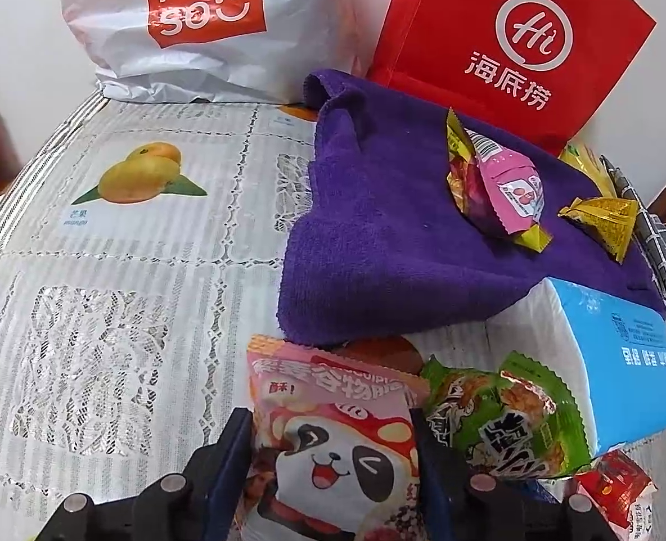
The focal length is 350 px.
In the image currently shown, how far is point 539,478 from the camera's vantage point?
98 millimetres

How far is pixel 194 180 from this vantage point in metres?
0.199

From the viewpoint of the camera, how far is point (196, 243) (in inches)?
6.68

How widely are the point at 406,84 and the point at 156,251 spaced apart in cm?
26.3

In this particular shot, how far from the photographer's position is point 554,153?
327 millimetres

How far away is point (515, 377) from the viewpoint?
10.1 cm

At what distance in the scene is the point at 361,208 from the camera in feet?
0.528

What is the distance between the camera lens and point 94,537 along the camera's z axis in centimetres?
4.6

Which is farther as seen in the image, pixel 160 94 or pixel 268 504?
pixel 160 94

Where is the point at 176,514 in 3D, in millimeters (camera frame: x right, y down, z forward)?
(-35, 53, 57)

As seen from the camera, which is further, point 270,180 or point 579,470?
point 270,180

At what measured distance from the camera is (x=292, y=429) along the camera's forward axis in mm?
85

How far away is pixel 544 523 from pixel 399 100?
30.4 centimetres

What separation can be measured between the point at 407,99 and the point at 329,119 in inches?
4.32

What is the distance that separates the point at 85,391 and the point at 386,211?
0.166 meters

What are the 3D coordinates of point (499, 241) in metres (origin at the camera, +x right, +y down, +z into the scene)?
(0.120, -0.025, 0.230)

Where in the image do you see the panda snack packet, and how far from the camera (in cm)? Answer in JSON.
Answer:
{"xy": [338, 467], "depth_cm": 7.3}

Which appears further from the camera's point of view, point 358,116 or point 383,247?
point 358,116
